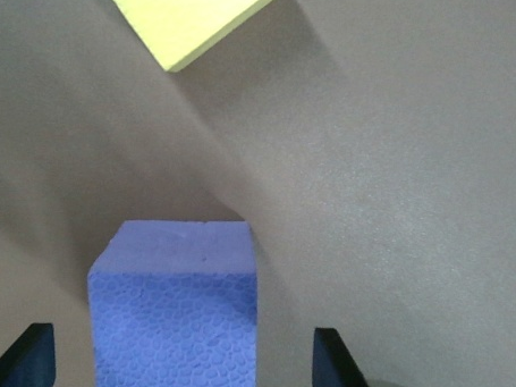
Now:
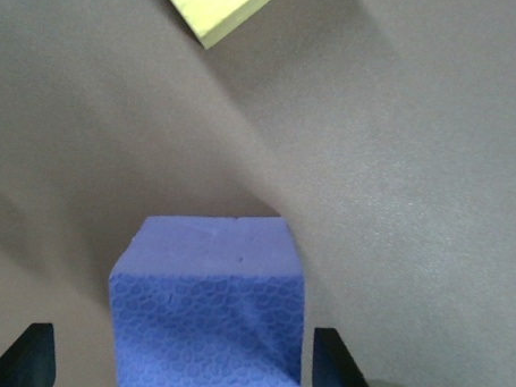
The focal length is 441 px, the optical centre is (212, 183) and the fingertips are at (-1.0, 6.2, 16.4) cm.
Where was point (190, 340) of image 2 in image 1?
[159, 329]
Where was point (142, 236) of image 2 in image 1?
[118, 238]
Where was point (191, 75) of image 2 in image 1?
[163, 94]
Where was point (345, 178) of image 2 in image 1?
[302, 187]
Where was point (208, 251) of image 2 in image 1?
[176, 252]
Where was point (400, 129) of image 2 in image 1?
[350, 144]
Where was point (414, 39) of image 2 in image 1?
[361, 64]
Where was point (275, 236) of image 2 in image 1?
[236, 238]
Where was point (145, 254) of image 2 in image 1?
[121, 255]
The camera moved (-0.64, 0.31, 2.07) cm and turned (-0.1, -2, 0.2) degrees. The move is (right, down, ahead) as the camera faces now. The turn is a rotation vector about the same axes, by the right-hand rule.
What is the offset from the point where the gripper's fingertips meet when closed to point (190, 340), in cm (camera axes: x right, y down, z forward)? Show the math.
In image 1: (159, 329)
Lens distortion: small
With the camera's turn undone = (159, 329) rotated by (0.1, 2, -0.2) degrees = (175, 328)
Disparity in x = 175 - 190 = -15 px
Pixels from centre = 175 - 212 = -37 px
Depth = (focal length × move right - pixels from centre × move ahead) / disparity = (441 × (-0.64) - (-37) × 2.07) / (-15) = (-282.24 - (-76.59)) / (-15) = -205.65 / (-15) = 13.7 cm
Right of the camera = (x - centre x) × depth / focal length = (190 - 212) × 13.7 / 441 = -0.7 cm
Down from the camera = (y - centre y) × depth / focal length = (340 - 183) × 13.7 / 441 = 4.9 cm
Offset = (right, down, depth) - fingertips = (-0.7, 4.9, 13.7) - (-1.0, 6.2, 16.4) = (0.3, -1.3, -2.7) cm
Is that point where the fingertips would close? maybe
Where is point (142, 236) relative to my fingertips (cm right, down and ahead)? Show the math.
In image 1: (118, 238)
Lens distortion: small
With the camera's turn undone = (118, 238) rotated by (0.1, 2, -0.2) degrees = (134, 237)
Disparity in x = 134 - 142 = -8 px, too small to triangulate
Depth by eye ≈ 16.3 cm
Right of the camera = (x - centre x) × depth / focal length = (142 - 212) × 16.3 / 441 = -2.6 cm
Down from the camera = (y - centre y) × depth / focal length = (236 - 183) × 16.3 / 441 = 2.0 cm
Offset = (right, down, depth) - fingertips = (-2.6, 2.0, 16.3) - (-1.0, 6.2, 16.4) = (-1.6, -4.2, -0.1) cm
Is that point where the fingertips would close? no
